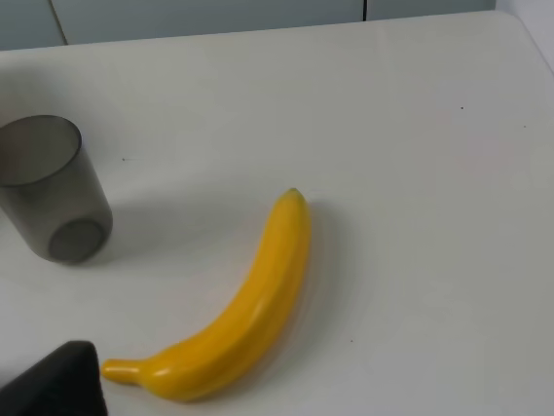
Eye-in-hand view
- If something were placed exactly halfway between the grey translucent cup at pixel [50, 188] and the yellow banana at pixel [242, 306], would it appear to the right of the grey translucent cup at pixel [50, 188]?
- yes
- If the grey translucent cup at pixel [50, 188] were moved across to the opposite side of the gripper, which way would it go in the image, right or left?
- right
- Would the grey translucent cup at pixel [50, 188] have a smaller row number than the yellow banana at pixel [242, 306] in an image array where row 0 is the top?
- yes
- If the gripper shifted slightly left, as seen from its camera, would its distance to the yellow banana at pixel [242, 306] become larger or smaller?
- smaller
